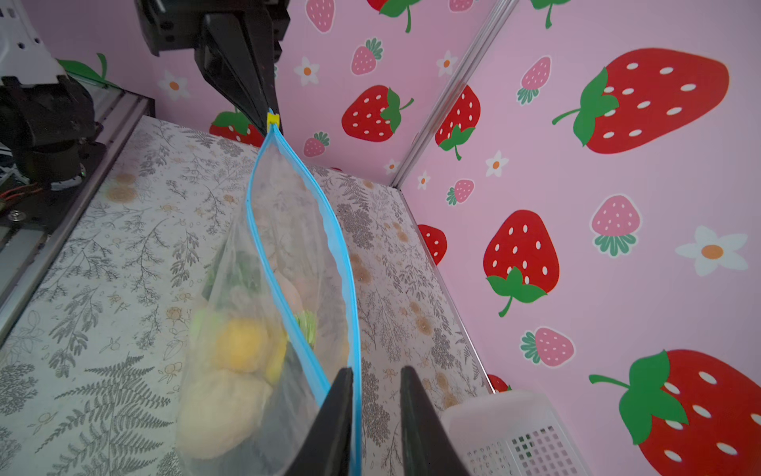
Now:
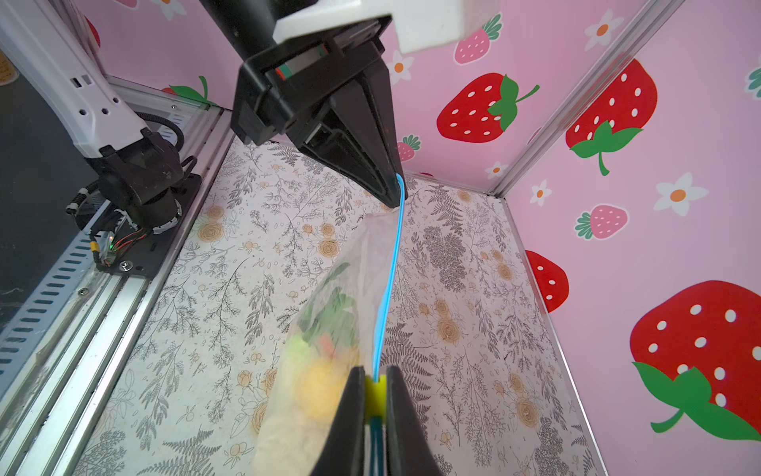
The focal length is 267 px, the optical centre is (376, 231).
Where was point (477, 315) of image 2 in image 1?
[384, 265]
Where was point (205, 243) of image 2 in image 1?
[116, 203]
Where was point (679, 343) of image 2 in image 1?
[506, 255]
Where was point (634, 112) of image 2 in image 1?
[470, 117]
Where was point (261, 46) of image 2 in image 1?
moved
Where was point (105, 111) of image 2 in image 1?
[21, 45]
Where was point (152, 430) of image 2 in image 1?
[69, 361]
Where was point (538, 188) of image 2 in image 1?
[421, 177]
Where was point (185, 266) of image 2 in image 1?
[94, 222]
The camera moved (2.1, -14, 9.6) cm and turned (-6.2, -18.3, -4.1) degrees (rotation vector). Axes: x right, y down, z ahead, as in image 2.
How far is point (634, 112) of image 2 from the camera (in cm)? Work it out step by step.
Match in image 1: (470, 117)
Lens distortion: small, but non-square pixels can throw off triangulation
Estimated depth ≈ 50.8 cm
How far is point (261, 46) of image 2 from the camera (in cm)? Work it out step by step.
Match in image 1: it moved, so can't triangulate
Estimated depth ≈ 13.6 cm
